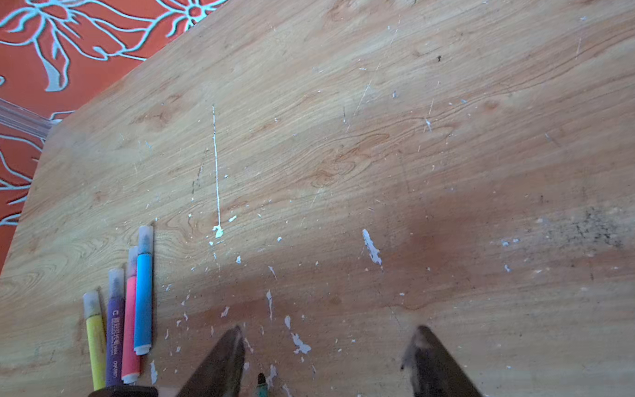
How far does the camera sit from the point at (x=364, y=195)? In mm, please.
~261 mm
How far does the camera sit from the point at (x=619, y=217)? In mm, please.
~172 mm
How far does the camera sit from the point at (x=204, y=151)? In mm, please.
~395 mm
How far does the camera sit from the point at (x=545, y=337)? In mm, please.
~179 mm
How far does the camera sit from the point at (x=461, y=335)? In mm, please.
~200 mm
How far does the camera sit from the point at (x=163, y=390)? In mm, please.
~320 mm
